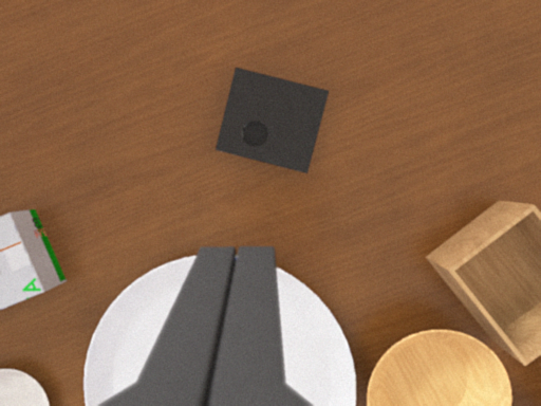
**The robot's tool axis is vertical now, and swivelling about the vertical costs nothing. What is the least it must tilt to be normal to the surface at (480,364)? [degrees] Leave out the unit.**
54

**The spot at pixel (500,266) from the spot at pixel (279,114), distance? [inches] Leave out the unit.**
8.1

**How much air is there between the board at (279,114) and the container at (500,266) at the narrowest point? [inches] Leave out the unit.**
4.5

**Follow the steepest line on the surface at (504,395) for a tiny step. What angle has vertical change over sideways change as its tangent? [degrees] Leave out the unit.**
62

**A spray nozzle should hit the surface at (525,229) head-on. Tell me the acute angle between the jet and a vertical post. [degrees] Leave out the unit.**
89

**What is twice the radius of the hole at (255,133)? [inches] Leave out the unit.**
0.8

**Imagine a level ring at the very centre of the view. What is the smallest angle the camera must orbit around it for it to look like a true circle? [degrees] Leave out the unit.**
4

